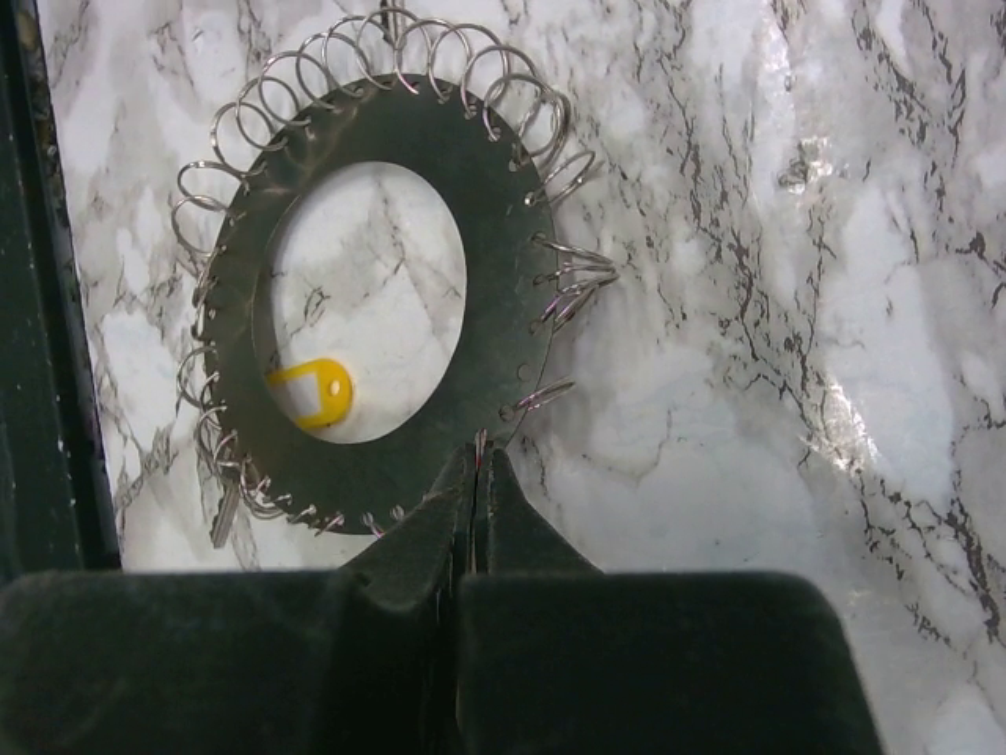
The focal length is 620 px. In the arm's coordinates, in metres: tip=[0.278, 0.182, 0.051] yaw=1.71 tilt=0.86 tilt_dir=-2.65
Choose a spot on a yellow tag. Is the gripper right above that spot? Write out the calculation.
Yellow tag: at (334, 381)
Where the gripper would land: (533, 438)
Error right in the image ≈ -0.071 m
Error up in the image ≈ 0.016 m
Image right, in the arm's axes = (cos(yaw), sin(yaw)) = (cos(1.71), sin(1.71)) = (-0.139, 0.990)
Image up, in the arm's axes = (-sin(yaw), cos(yaw)) = (-0.990, -0.139)
Move = error right × image right + error up × image up = -0.071 × (-0.139, 0.990) + 0.016 × (-0.990, -0.139) = (-0.006, -0.073) m
New position = tip + move = (0.278, 0.182) + (-0.006, -0.073) = (0.272, 0.109) m
Distance to move = √((-0.006)² + (-0.073)²) = 0.073 m
Lined up (within 0.02 m)? 0.073 ≥ 0.02, so no
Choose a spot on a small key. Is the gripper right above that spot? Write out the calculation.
Small key: at (231, 496)
Where the gripper would land: (533, 438)
Error right in the image ≈ -0.122 m
Error up in the image ≈ -0.029 m
Image right, in the arm's axes = (cos(yaw), sin(yaw)) = (cos(1.71), sin(1.71)) = (-0.139, 0.990)
Image up, in the arm's axes = (-sin(yaw), cos(yaw)) = (-0.990, -0.139)
Move = error right × image right + error up × image up = -0.122 × (-0.139, 0.990) + (-0.029) × (-0.990, -0.139) = (0.046, -0.117) m
New position = tip + move = (0.278, 0.182) + (0.046, -0.117) = (0.324, 0.065) m
Distance to move = √(0.046² + (-0.117)²) = 0.126 m
Lined up (within 0.02 m)? 0.126 ≥ 0.02, so no
